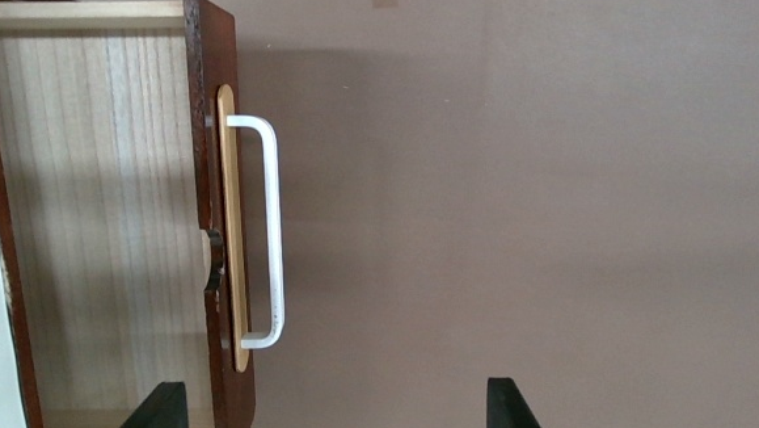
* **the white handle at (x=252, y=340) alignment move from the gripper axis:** left by 7.2 cm; down by 8.1 cm
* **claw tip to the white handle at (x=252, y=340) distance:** 21.9 cm
